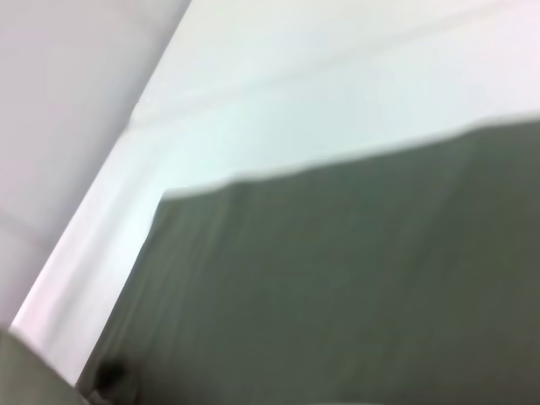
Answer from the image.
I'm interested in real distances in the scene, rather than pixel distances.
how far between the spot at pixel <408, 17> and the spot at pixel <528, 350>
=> ~31.8 centimetres
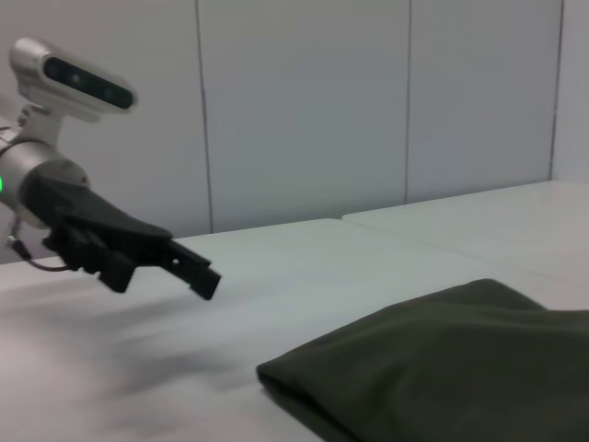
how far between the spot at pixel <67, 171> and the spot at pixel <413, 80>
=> ~75.0 centimetres
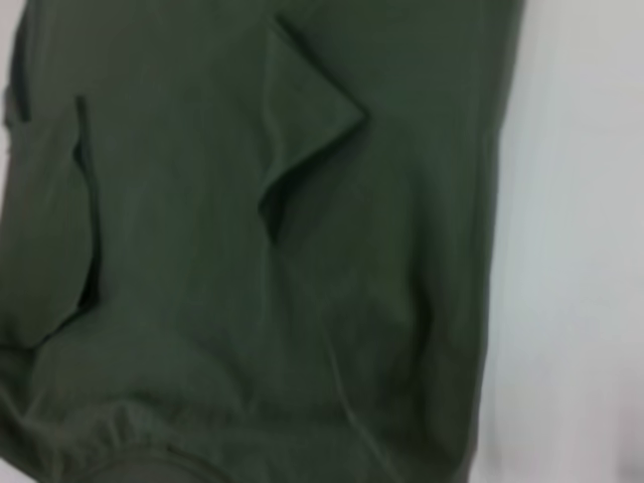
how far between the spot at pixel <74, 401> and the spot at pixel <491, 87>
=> ~33.7 centimetres
